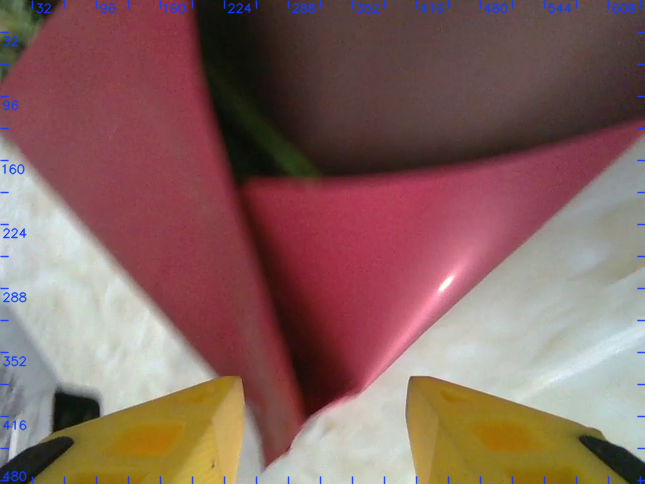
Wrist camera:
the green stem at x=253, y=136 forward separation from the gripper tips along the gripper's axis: 164 mm
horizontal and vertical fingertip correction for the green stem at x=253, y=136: left by 40 mm, up by 30 mm
